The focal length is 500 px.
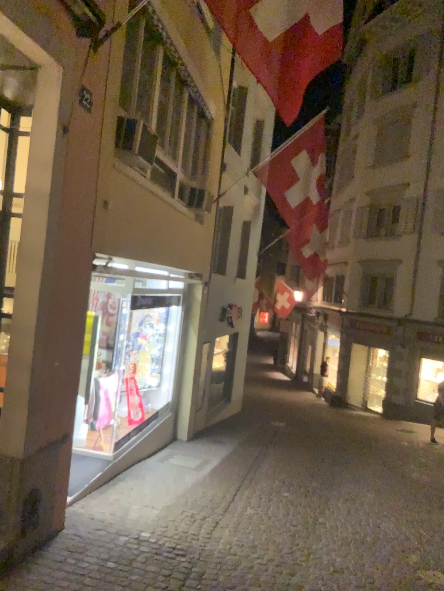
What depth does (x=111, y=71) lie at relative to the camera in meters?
4.19

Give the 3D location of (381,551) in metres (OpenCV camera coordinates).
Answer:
(1.43, 2.35, 4.43)

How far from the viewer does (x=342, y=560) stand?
13.7ft

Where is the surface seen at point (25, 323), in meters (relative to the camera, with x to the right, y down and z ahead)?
(-1.41, 0.25, 3.56)

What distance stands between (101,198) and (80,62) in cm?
119

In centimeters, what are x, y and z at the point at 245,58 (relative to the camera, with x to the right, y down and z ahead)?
(18, -170, 364)

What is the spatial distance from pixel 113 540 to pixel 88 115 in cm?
340

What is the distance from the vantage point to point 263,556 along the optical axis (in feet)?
13.5

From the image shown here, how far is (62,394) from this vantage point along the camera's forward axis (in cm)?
391

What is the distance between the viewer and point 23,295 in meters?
3.57

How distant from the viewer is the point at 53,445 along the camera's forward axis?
3.88m

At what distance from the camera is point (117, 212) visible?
474 cm

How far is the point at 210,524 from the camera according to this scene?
465cm

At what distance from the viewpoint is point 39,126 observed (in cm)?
355

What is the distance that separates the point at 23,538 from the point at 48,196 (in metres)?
2.49
